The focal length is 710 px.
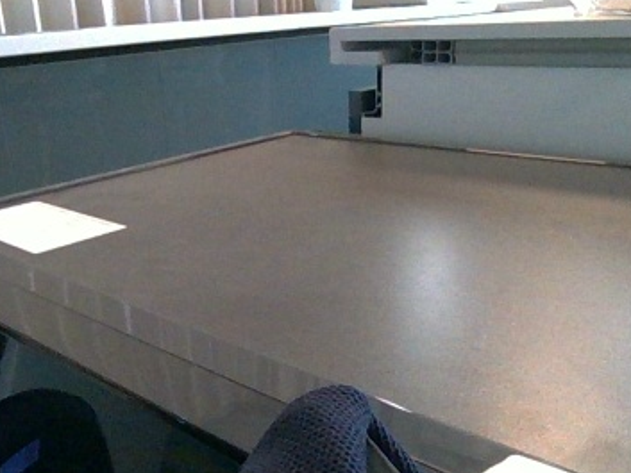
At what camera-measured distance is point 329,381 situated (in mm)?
273

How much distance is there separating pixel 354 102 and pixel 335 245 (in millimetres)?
386

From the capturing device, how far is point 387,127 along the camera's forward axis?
792 mm

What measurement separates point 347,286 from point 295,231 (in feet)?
0.362

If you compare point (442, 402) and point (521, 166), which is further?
point (521, 166)

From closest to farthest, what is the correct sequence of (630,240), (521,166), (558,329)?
1. (558,329)
2. (630,240)
3. (521,166)

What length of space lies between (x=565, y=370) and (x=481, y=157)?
410 mm

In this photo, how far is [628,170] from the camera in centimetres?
60.3

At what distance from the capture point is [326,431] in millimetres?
85

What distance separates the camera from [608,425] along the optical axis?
0.806 feet

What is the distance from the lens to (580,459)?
226 millimetres

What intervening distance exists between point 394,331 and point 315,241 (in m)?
0.142

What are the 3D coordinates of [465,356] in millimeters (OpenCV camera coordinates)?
(61, 49, 296)

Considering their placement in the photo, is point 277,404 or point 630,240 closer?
point 277,404

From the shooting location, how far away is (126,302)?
0.352m

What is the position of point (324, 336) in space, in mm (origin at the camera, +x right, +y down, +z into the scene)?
(4, 45, 317)

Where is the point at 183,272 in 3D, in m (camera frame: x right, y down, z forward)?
(-0.075, 0.020, 0.398)

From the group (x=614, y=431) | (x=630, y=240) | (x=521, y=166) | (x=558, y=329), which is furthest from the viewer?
(x=521, y=166)

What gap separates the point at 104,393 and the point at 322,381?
8.6cm

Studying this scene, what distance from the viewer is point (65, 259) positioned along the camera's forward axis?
0.419 metres

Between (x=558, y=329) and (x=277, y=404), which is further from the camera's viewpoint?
(x=558, y=329)

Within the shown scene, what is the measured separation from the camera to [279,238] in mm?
461

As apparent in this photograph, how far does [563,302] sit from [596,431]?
118 millimetres
